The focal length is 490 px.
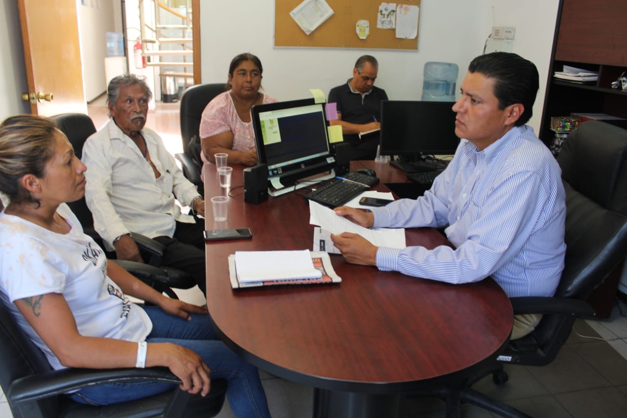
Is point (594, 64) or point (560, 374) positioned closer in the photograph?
point (560, 374)

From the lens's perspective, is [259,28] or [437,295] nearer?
[437,295]

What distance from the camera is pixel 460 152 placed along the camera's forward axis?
6.51 feet

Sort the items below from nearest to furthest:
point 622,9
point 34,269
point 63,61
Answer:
point 34,269, point 622,9, point 63,61

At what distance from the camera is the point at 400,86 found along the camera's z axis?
4.36 meters

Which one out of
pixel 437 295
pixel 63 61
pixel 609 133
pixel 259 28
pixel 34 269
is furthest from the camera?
pixel 259 28

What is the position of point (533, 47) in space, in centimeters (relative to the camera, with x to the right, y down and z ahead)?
(159, -117, 356)

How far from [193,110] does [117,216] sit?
1.45m

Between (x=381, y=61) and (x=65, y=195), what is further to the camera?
(x=381, y=61)

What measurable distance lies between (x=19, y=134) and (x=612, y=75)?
3.00m

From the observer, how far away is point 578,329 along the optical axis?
2.66m

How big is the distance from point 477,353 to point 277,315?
1.59ft

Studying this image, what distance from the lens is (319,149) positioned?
241 centimetres

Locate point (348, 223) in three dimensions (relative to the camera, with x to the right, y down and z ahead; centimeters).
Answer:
(13, 5, 177)

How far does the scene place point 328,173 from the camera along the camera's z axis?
2.52 meters

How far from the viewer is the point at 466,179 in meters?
1.85

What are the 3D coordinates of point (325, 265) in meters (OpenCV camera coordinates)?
(0.04, 0.17, 1.49)

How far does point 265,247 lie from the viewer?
5.32 feet

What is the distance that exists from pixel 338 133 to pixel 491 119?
99 centimetres

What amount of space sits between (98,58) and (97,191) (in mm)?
7195

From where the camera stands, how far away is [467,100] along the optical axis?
165cm

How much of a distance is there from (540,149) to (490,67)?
1.01ft

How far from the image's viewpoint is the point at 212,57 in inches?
153
